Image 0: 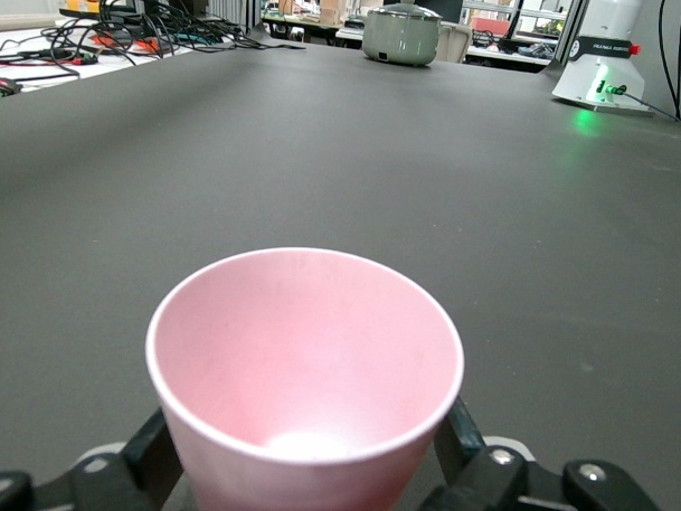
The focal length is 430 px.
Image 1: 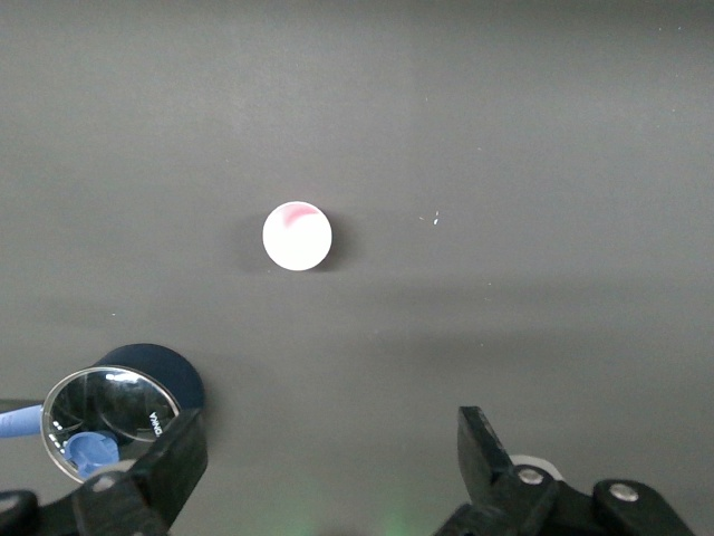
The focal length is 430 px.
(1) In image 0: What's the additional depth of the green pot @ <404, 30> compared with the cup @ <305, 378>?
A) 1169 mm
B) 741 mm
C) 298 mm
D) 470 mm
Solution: A)
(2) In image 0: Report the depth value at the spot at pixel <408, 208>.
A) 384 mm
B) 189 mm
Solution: A)
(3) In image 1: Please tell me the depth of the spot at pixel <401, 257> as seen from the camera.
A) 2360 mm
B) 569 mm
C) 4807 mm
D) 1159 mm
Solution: B)
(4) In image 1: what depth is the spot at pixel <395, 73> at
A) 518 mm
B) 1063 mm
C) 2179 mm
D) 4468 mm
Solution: A)
